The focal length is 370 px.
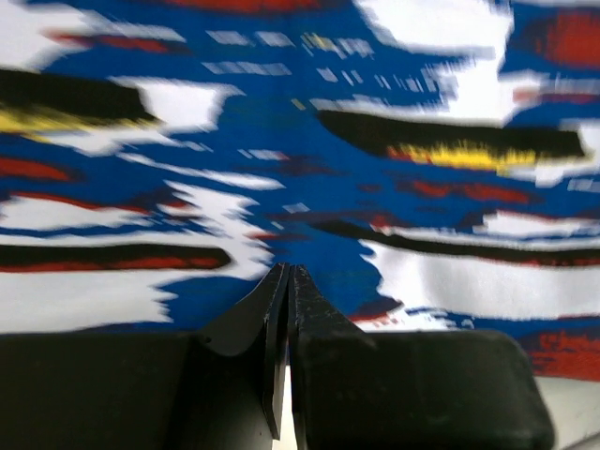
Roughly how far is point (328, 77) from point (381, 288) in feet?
0.402

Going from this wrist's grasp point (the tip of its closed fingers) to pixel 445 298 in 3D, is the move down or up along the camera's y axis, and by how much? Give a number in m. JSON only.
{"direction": "down", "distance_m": 0.027}

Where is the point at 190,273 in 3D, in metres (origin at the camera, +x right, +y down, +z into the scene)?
(-0.060, 0.023, 0.196)

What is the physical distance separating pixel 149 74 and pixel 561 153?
0.260 meters

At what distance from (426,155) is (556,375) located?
0.571 feet

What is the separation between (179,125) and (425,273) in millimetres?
165

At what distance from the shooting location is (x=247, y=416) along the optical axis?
6.4cm

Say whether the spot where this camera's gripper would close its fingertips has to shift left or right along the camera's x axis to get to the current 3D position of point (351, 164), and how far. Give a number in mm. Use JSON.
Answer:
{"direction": "right", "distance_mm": 34}

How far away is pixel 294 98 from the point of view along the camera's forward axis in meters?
0.198

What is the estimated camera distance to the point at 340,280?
0.668 feet

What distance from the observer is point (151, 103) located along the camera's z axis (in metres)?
0.175

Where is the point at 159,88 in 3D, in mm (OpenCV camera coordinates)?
(-69, -68, 176)

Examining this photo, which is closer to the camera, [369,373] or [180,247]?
[369,373]

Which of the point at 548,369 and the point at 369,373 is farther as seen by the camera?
the point at 548,369

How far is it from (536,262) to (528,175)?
59 millimetres

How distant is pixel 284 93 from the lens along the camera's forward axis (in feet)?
0.646

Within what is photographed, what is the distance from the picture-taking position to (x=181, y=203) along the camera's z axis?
0.187 m

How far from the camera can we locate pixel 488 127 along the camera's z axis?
231 millimetres

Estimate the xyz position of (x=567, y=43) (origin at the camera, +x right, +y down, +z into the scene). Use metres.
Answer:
(0.174, -0.123, 0.239)

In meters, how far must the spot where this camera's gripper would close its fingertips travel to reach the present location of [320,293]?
0.043

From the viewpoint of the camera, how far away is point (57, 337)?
1.36 inches

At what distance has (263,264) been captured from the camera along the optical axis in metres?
0.201

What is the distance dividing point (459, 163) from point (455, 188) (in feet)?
0.052

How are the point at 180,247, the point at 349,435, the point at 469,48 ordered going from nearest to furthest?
the point at 349,435 < the point at 180,247 < the point at 469,48

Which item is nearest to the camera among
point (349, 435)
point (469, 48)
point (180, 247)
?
point (349, 435)

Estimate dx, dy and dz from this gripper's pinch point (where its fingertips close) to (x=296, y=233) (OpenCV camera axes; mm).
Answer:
(3, -14, 55)

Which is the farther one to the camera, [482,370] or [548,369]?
[548,369]
